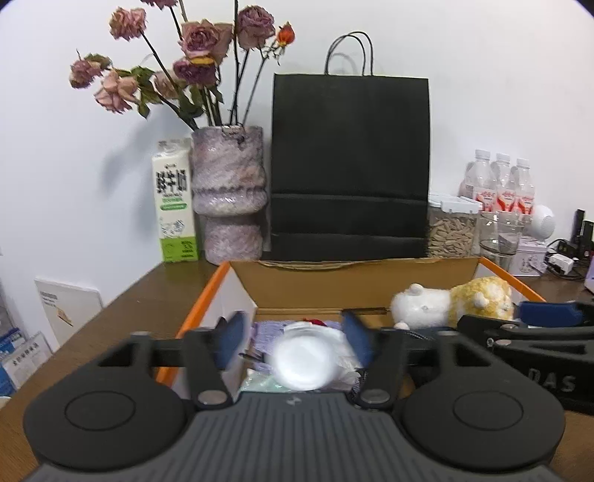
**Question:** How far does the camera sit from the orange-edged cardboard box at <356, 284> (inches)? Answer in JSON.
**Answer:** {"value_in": 12.8}

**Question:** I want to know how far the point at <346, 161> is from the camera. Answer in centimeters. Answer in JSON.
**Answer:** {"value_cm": 41.5}

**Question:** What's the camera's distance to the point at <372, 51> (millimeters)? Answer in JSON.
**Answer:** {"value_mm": 436}

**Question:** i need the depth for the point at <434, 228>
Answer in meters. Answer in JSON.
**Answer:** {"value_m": 0.433}

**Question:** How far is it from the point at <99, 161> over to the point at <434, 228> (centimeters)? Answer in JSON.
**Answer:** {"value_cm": 78.9}

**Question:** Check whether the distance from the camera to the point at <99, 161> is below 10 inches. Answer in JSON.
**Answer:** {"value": false}

